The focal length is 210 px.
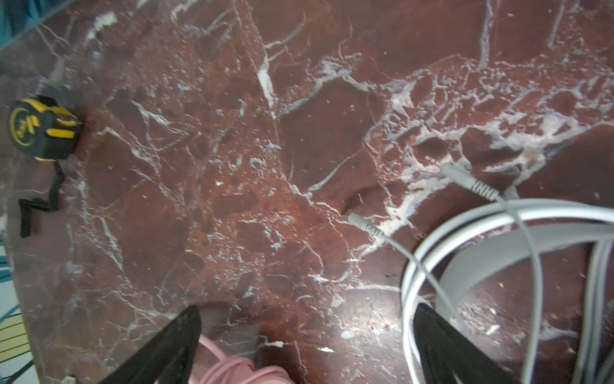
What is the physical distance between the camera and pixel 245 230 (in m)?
0.22

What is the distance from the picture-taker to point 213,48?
0.700ft

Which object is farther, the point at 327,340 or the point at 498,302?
the point at 327,340

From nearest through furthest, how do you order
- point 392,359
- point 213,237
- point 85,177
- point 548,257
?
1. point 548,257
2. point 392,359
3. point 213,237
4. point 85,177

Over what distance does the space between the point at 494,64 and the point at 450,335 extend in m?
0.18

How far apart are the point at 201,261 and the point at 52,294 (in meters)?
0.26

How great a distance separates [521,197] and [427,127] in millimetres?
84

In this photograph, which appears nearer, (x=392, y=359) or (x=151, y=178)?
(x=392, y=359)

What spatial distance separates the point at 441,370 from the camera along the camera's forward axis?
77mm

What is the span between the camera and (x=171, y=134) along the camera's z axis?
0.770ft

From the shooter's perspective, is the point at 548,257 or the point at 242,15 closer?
the point at 548,257

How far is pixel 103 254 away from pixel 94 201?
64 mm

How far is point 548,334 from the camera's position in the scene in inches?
6.52

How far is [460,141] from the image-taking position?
0.555ft

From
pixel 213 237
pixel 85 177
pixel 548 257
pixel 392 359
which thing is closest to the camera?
pixel 548 257

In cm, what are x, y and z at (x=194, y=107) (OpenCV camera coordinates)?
(-11.7, -8.2, 22.4)

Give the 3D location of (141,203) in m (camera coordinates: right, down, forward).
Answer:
(-0.195, 0.012, 0.253)

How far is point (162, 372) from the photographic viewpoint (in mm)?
68

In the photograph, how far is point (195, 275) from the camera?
0.796 feet

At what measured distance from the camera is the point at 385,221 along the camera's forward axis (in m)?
0.19

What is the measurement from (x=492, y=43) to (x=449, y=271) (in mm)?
166

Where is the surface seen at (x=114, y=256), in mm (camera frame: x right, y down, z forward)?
(-243, 76, 271)

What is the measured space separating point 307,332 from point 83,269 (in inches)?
12.18
